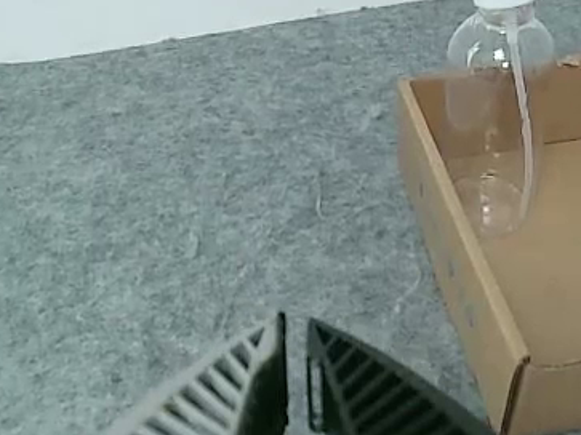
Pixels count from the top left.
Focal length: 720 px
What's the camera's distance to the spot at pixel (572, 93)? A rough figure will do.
39 centimetres.
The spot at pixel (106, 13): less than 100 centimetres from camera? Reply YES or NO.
YES.
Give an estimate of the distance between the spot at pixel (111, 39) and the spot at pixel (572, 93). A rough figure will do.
38 centimetres.
